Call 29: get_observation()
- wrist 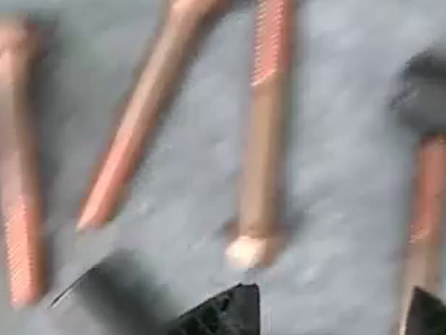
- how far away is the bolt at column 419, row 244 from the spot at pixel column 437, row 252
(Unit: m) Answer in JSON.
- {"value_m": 0.007}
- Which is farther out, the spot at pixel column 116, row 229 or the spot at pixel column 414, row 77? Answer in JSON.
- {"value": "spot at pixel column 116, row 229"}
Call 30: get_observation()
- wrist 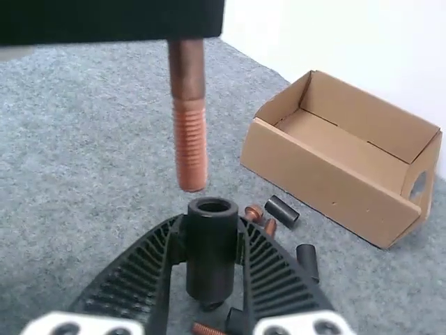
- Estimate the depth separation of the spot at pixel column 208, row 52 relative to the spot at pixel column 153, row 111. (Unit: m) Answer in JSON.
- {"value_m": 0.164}
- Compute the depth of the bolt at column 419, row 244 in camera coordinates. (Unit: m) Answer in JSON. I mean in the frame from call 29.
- {"value_m": 0.179}
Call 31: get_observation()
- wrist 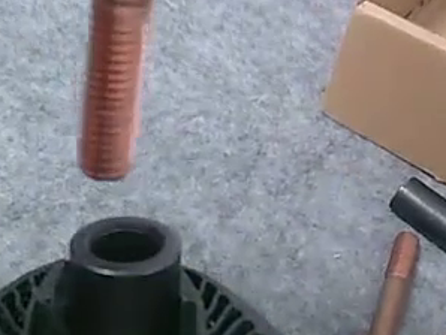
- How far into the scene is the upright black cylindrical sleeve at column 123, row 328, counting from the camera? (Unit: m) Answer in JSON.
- {"value_m": 0.114}
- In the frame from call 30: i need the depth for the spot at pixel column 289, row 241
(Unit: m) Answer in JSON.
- {"value_m": 0.318}
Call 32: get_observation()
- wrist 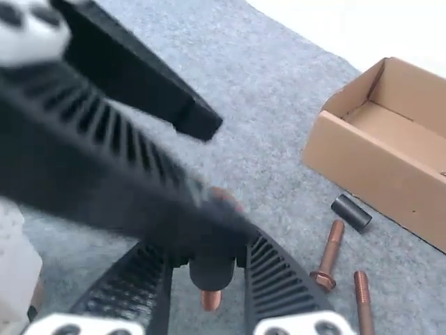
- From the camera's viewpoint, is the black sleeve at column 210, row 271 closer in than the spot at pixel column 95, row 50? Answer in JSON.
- {"value": false}
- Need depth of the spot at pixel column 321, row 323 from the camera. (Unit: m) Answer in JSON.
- {"value_m": 0.073}
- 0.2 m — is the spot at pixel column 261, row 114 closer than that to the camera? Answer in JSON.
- {"value": false}
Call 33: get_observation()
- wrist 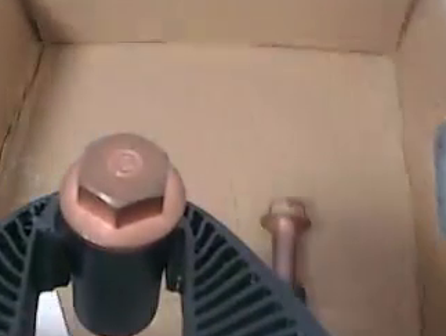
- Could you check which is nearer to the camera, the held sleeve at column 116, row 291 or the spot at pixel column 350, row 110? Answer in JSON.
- {"value": "held sleeve at column 116, row 291"}
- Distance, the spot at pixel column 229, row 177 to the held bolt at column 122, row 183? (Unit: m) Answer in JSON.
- {"value_m": 0.187}
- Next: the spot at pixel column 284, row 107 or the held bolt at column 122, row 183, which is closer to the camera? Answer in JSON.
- {"value": "held bolt at column 122, row 183"}
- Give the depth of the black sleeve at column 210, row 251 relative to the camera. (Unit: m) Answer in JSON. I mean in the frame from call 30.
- {"value_m": 0.121}
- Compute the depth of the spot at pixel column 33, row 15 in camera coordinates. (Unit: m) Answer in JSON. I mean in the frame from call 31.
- {"value_m": 0.373}
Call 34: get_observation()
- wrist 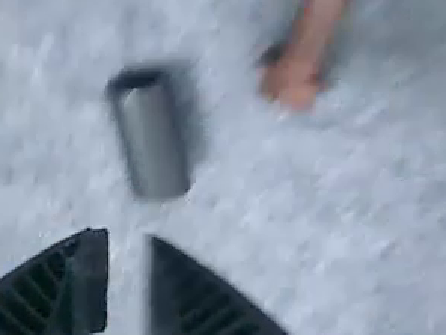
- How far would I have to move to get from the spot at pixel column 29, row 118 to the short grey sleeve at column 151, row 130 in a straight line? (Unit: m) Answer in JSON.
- {"value_m": 0.039}
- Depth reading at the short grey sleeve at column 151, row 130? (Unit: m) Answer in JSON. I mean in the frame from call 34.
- {"value_m": 0.174}
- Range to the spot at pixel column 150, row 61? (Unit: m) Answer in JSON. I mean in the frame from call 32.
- {"value_m": 0.107}
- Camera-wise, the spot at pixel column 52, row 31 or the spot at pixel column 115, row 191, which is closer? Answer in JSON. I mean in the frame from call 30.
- {"value": "spot at pixel column 52, row 31"}
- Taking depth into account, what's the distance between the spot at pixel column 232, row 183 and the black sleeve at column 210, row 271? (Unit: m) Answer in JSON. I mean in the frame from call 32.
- {"value_m": 0.195}
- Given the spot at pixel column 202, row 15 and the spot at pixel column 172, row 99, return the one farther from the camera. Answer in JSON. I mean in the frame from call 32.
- {"value": "spot at pixel column 202, row 15"}
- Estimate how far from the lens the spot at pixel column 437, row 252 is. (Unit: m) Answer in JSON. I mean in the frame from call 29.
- {"value_m": 0.180}
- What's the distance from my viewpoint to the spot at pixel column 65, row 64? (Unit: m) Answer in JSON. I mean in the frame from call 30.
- {"value_m": 0.451}
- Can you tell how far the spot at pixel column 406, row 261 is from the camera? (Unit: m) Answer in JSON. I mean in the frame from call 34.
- {"value_m": 0.220}
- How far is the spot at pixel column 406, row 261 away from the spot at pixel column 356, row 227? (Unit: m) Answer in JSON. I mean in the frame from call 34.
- {"value_m": 0.021}
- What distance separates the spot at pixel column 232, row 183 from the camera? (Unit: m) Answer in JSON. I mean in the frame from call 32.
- {"value_m": 0.313}
